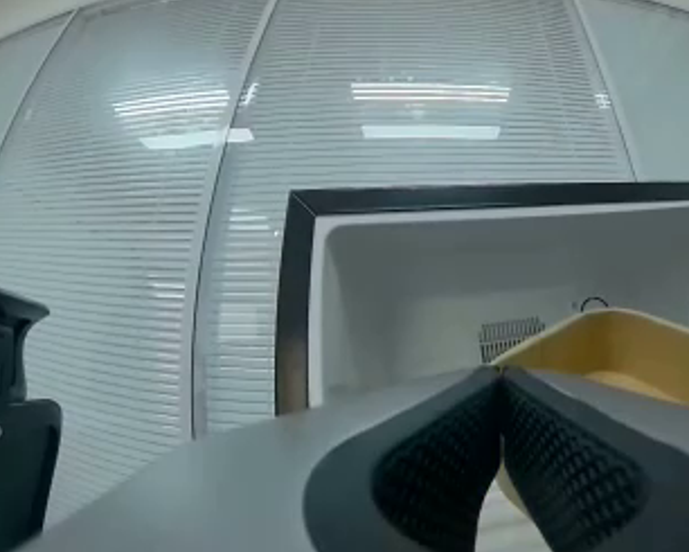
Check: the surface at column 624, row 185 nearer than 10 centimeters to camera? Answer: no
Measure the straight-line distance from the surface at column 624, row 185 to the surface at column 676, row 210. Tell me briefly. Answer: Somewhere around 6 centimeters.
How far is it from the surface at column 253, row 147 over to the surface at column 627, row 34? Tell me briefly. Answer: ~134 centimeters
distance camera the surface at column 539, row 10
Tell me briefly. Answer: Estimated at 82 centimeters.
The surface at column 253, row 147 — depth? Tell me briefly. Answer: About 90 centimeters from the camera.
